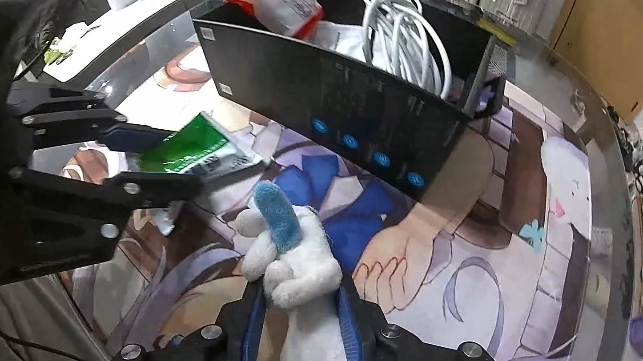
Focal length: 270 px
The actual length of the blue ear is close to three centimetres.
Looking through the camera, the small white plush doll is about twelve centimetres away.
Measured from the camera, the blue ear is eleven centimetres away.
